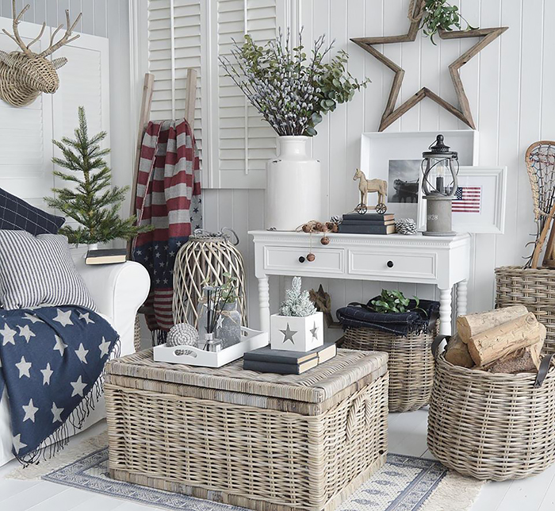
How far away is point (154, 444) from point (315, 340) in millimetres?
646

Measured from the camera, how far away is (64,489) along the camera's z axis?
97.2 inches

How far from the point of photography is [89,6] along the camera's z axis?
4.35 metres

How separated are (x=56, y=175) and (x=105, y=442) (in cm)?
151

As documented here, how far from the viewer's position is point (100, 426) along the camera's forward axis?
10.2 ft

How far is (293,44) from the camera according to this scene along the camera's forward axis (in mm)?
3787

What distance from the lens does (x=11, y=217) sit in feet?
10.8

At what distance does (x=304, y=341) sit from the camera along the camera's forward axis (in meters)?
2.34

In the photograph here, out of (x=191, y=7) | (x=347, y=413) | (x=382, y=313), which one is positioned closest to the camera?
(x=347, y=413)

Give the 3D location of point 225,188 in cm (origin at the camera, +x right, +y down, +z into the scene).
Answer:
(-29, -37, 407)

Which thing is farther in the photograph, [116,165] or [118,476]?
[116,165]

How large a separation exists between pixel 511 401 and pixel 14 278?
6.29 ft

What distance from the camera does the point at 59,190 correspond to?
12.2 feet

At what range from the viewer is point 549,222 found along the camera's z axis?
10.7 feet

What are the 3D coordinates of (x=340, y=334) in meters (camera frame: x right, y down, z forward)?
(0.33, 0.41, 3.84)

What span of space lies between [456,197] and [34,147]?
2.17 m

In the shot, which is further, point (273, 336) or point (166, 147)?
point (166, 147)

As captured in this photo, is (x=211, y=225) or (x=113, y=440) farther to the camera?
(x=211, y=225)

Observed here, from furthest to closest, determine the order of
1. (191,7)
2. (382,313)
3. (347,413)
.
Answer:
(191,7) → (382,313) → (347,413)

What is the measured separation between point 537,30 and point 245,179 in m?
1.63

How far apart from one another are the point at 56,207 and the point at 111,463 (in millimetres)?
1632

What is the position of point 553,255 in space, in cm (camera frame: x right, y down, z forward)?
(121, 0, 322)

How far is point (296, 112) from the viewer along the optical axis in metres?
3.59
